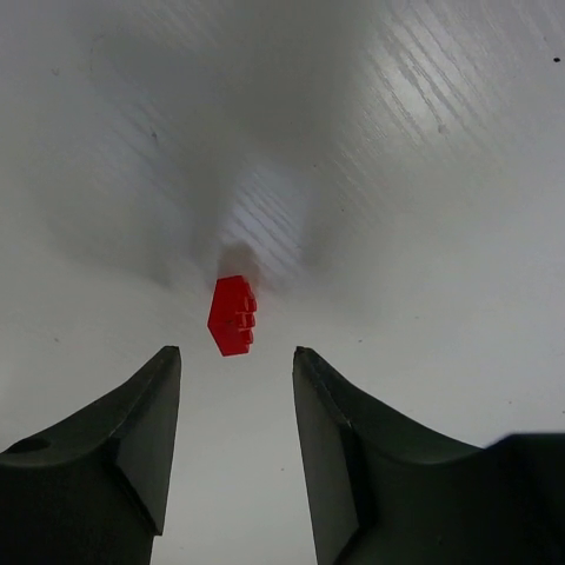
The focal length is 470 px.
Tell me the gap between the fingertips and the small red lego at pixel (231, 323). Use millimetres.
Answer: 11 millimetres
